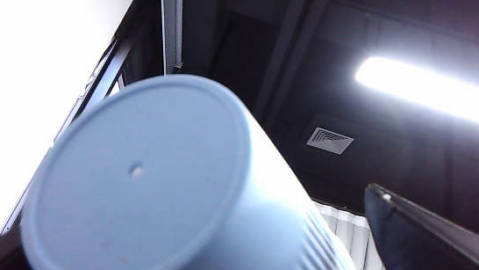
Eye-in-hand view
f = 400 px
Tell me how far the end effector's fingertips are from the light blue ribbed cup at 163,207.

2.3 inches

